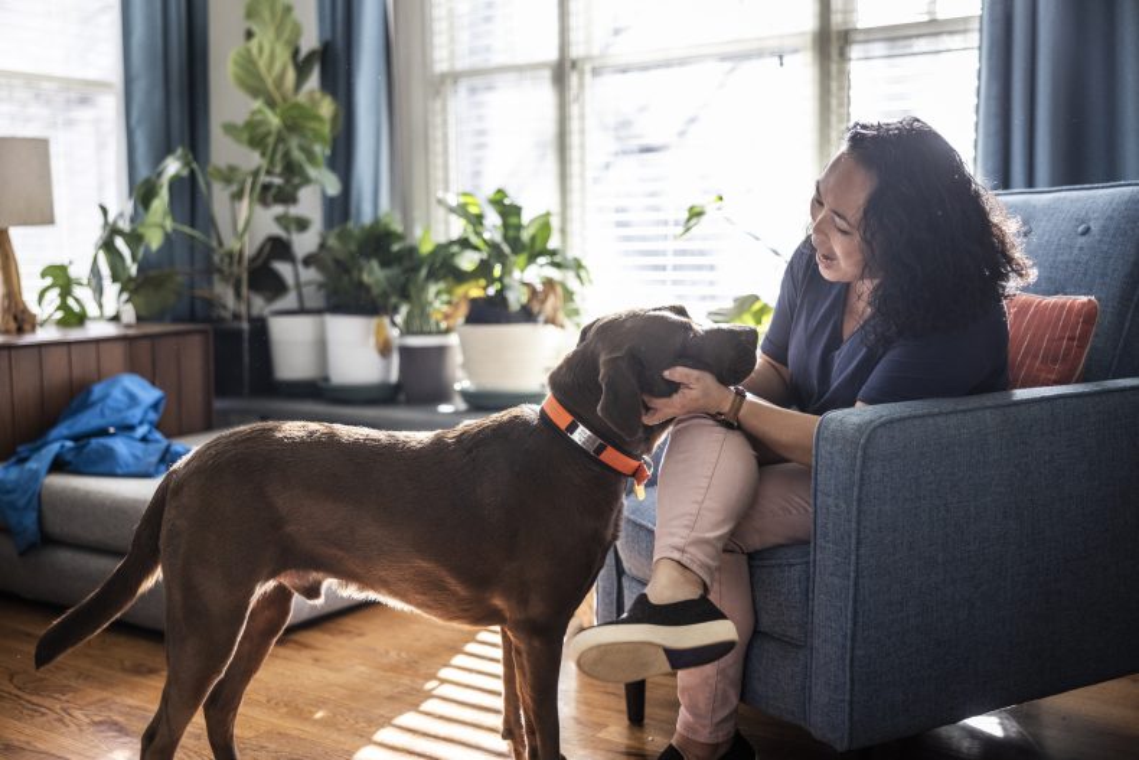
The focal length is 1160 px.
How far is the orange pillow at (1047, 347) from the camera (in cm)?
211.1
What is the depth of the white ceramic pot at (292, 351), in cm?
418.8
